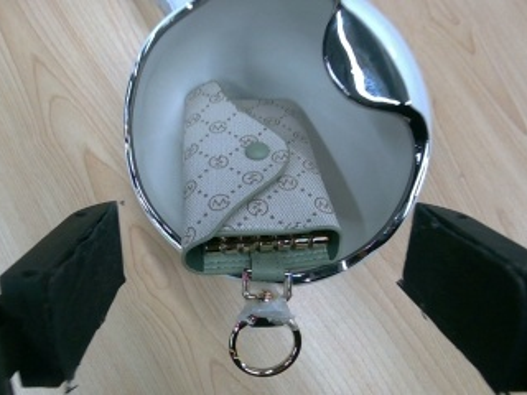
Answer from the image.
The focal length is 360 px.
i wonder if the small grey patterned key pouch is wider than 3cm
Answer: yes
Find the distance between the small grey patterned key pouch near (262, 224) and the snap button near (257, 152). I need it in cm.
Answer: approximately 3.6cm
